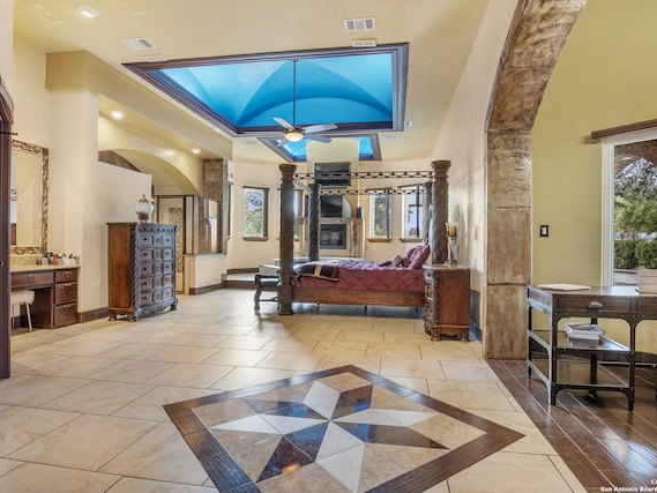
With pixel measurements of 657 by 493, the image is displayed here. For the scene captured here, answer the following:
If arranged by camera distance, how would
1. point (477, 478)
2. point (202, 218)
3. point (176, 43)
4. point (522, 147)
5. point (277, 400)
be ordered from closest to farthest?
1. point (477, 478)
2. point (277, 400)
3. point (522, 147)
4. point (176, 43)
5. point (202, 218)

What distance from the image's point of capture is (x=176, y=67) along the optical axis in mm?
5472

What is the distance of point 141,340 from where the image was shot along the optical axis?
4.38m

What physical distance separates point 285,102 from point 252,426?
23.0 feet

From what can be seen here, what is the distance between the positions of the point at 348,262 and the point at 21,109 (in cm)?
517

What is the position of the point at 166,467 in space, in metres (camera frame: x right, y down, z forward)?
(-0.80, 1.09, 1.89)

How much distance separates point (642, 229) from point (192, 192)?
8.05 m

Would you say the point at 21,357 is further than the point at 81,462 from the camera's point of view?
Yes

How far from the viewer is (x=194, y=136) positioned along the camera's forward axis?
24.5ft

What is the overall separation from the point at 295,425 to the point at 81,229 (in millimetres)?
4397

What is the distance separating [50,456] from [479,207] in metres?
4.26

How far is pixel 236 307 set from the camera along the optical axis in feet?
21.2

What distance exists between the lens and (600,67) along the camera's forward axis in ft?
12.3

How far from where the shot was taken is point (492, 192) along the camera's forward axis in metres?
3.69

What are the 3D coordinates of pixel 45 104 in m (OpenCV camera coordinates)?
(-3.78, -1.90, 5.11)

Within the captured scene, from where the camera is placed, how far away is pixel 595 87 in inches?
149

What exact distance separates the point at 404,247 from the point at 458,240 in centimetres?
494

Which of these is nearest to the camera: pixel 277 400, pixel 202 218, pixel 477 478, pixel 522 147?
pixel 477 478

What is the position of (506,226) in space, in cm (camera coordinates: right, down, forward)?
(173, -19, 369)

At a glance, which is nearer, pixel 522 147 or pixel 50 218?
pixel 522 147

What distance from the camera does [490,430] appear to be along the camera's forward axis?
229 centimetres

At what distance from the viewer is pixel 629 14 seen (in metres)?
3.49

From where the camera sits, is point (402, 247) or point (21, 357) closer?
point (21, 357)
